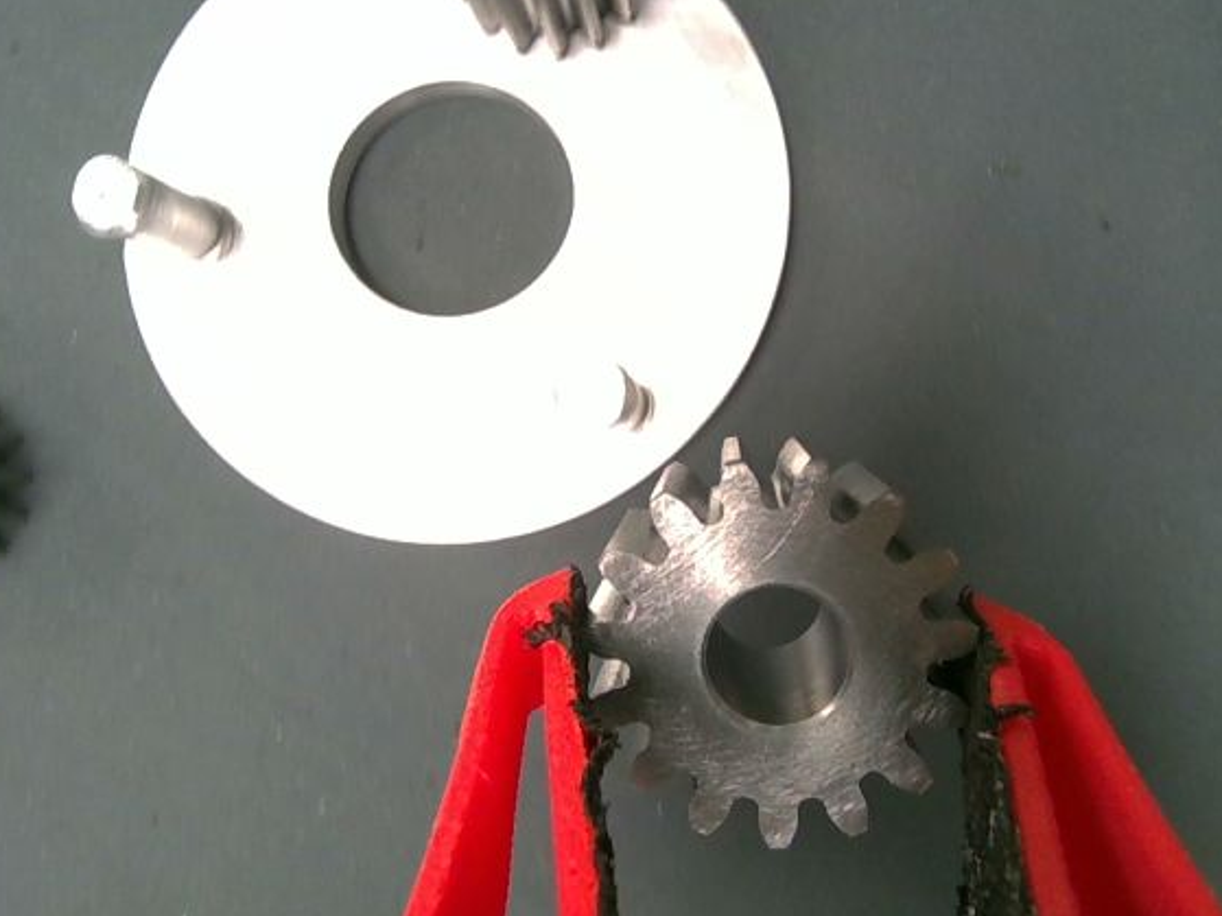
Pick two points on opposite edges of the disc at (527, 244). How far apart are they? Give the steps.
Physical size ~ 13.3 cm
Edge pixels: (130, 148), (773, 305)
Size in pixels = sqrt((773 - 130)**2 + (305 - 148)**2) = 662 px
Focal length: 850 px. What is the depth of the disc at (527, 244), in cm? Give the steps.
Distance = focal length * physical size / size in pixels = 850 * 13.3 / 662 = 17.1 cm
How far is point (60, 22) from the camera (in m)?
0.180
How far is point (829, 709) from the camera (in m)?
0.085
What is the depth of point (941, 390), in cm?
17.1
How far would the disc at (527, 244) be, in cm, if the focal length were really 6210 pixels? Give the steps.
Distance = focal length * physical size / size in pixels = 6210 * 13.3 / 662 = 124.8 cm
